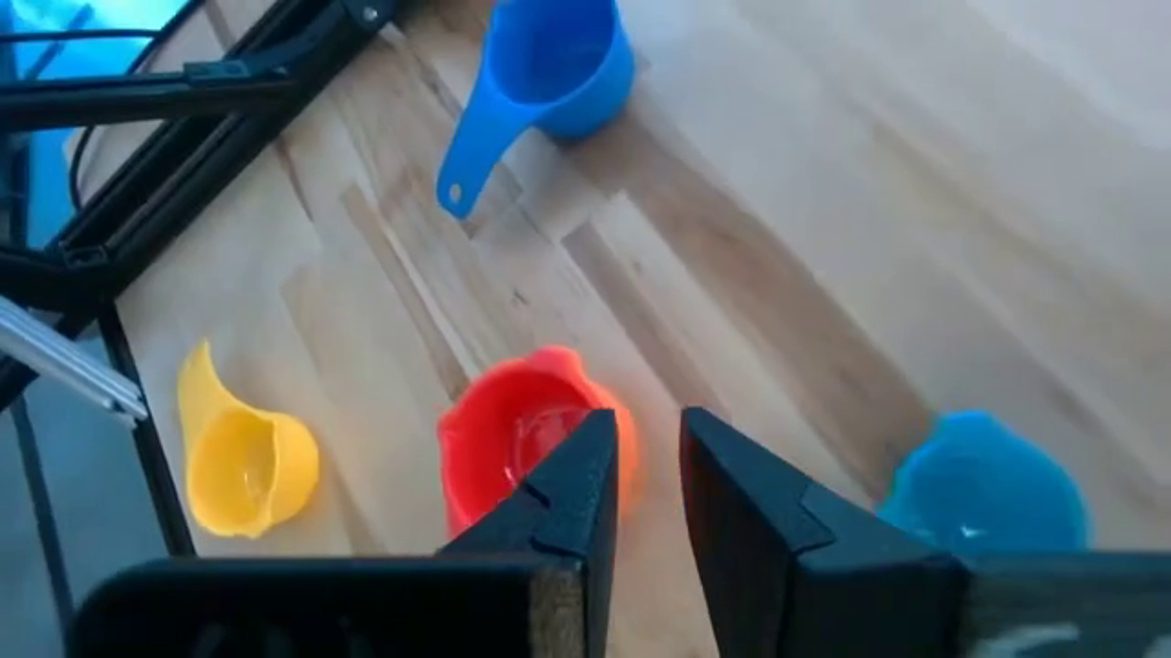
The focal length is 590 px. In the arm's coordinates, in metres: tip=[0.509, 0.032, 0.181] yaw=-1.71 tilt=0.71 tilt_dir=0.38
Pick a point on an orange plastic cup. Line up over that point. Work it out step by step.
Orange plastic cup: at (522, 408)
Going straight down, the gripper lands at: (776, 458)
Gap right in the picture: about -0.114 m
Gap up in the picture: about 0.024 m
Picture right, in the arm's axes = (cos(yaw), sin(yaw)) = (cos(-1.71), sin(-1.71)) = (-0.139, -0.990)
Picture up, in the arm's axes = (-sin(yaw), cos(yaw)) = (0.990, -0.139)
Move = gap right * picture right + gap up * picture up = -0.114 * (-0.139, -0.990) + 0.024 * (0.990, -0.139) = (0.040, 0.110) m
Goal = tip + move = (0.509, 0.032) + (0.040, 0.110) = (0.549, 0.142) m
Distance to move = sqrt(0.040^2 + 0.110^2) = 0.117 m
Lined up before the move (within 0.02 m)? 0.117 >= 0.02, so no
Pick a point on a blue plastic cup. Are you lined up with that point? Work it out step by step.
Blue plastic cup: at (985, 499)
Going straight down, the gripper lands at: (776, 458)
Gap right in the picture: about 0.077 m
Gap up in the picture: about -0.017 m
Picture right, in the arm's axes = (cos(yaw), sin(yaw)) = (cos(-1.71), sin(-1.71)) = (-0.139, -0.990)
Picture up, in the arm's axes = (-sin(yaw), cos(yaw)) = (0.990, -0.139)
Move = gap right * picture right + gap up * picture up = 0.077 * (-0.139, -0.990) + (-0.017) * (0.990, -0.139) = (-0.028, -0.074) m
Goal = tip + move = (0.509, 0.032) + (-0.028, -0.074) = (0.481, -0.042) m
Distance to move = sqrt((-0.028)^2 + (-0.074)^2) = 0.079 m
Lined up (within 0.02 m)? 0.079 >= 0.02, so no
